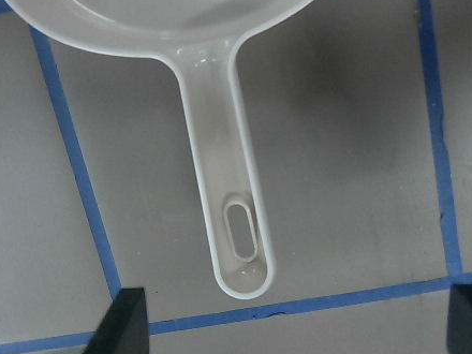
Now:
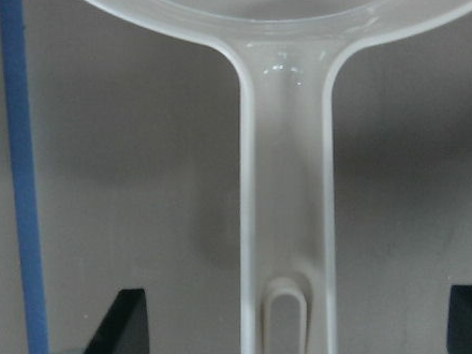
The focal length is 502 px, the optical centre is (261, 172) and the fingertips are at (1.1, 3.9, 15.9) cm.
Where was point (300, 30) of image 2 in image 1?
[223, 29]
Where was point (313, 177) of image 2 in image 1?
[234, 131]
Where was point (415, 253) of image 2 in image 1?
[369, 172]
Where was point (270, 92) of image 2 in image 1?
[201, 79]
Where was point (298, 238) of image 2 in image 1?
[236, 170]
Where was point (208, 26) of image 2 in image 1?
[155, 43]
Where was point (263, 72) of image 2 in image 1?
[194, 66]
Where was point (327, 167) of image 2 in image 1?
[240, 122]
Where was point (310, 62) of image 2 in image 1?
[221, 53]
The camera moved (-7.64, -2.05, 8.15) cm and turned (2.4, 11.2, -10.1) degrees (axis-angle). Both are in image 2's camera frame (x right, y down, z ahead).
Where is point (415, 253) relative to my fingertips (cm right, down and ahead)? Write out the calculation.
Same point in image 1: (369, 172)
Lens distortion: small
With the camera's turn undone = (369, 172) rotated by (-2.4, -11.2, 10.1) degrees = (266, 203)
Parallax in x = 266 - 415 = -149 px
Pixels from centre = 266 - 261 = 5 px
Depth = (focal length · move right - pixels from centre · move ahead) / parallax = (502 · (-7.64) - 5 · 8.15) / (-149) = (-3835.28 - 40.75) / (-149) = -3876.03 / (-149) = 26.0 cm
Right of the camera = (x - centre x) · depth / focal length = (415 - 261) · 26.0 / 502 = 8.0 cm
Down from the camera = (y - centre y) · depth / focal length = (253 - 172) · 26.0 / 502 = 4.2 cm
From the fingertips = (right, down, depth) - fingertips = (8.0, 4.2, 26.0) - (1.1, 3.9, 15.9) = (6.9, 0.3, 10.1) cm
Between the fingers? no
